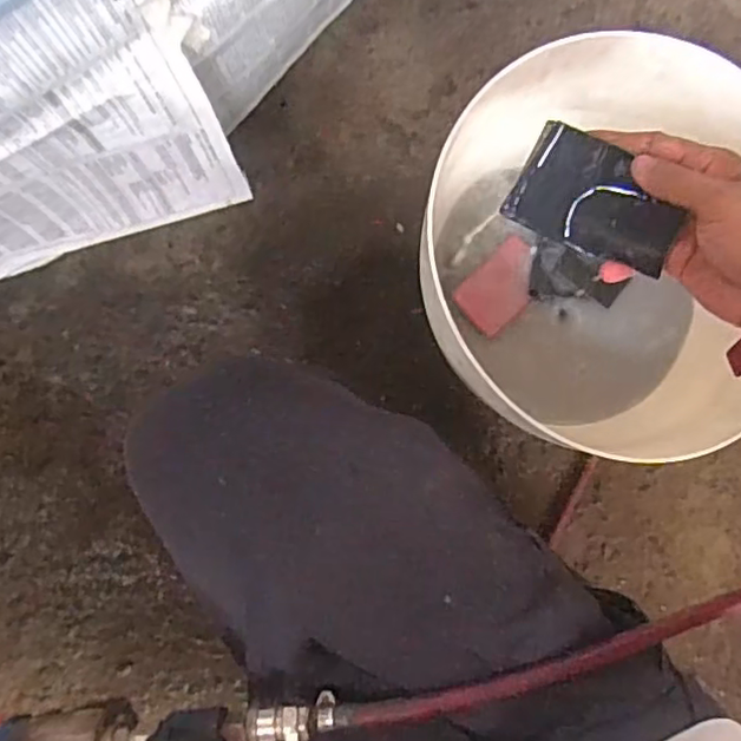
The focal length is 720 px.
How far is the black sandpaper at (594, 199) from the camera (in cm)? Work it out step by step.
Opposite edges: (524, 165), (676, 239)
Real size: about 10.9 cm
Size in the image = sqrt((676 - 524)^2 + (239 - 165)^2) = 169 px
Distance = focal length * real size / size in the image = 720 * 10.9 / 169 = 46.4 cm
